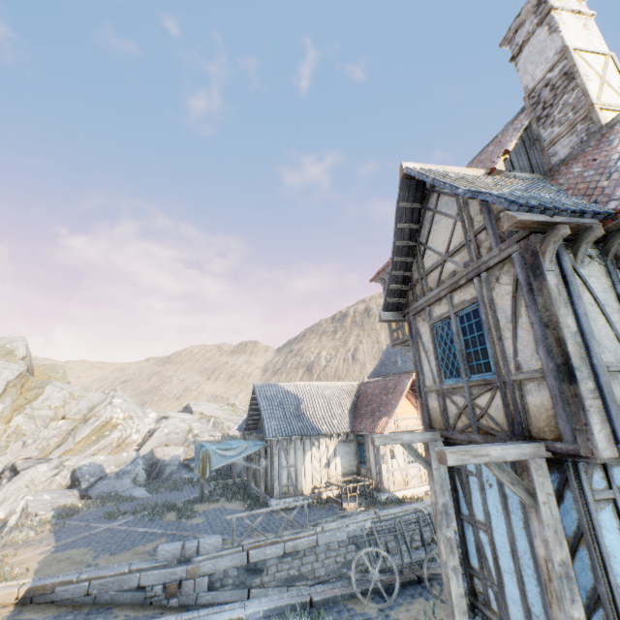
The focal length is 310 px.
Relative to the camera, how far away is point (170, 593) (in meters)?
9.93

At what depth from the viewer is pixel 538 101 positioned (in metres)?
8.02

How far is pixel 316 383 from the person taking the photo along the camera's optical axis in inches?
829

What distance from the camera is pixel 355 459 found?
1845cm

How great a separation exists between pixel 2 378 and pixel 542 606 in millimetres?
35451

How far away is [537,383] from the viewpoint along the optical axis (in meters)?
4.46

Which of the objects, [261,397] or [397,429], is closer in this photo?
[397,429]

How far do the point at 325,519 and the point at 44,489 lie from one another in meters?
19.4

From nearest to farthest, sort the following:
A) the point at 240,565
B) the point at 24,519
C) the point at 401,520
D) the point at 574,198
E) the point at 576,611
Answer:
the point at 576,611, the point at 574,198, the point at 401,520, the point at 240,565, the point at 24,519

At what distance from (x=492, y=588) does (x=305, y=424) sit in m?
12.9

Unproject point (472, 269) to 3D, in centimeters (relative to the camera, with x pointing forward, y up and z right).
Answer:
(577, 75, 302)

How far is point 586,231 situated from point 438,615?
8766mm

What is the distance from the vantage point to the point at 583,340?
4066 mm

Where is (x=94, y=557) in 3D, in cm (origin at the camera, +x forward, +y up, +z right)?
(1126, -899, -783)

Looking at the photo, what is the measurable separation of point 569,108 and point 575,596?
9.33 meters

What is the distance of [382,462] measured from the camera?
16.5 metres

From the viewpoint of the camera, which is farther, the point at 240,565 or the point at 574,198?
the point at 240,565

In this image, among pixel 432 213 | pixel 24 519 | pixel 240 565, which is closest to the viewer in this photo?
pixel 432 213

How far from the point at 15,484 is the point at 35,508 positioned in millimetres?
5984

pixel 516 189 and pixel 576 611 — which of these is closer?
pixel 576 611

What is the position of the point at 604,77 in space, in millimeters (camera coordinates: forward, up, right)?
(7086, 5303, 6721)

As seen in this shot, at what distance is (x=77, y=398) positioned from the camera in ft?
96.9

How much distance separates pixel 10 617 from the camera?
27.7 ft
